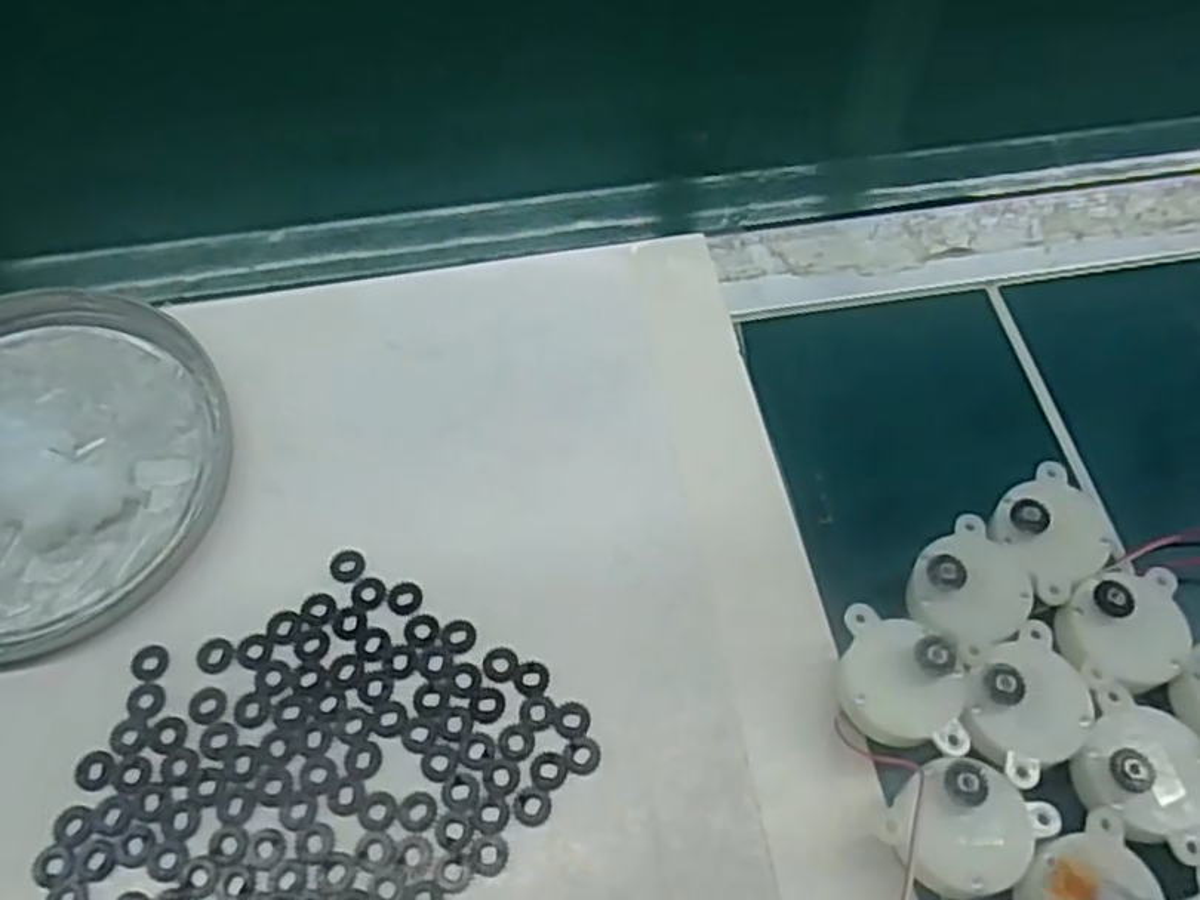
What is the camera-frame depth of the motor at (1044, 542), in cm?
28.3
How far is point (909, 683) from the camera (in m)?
0.245
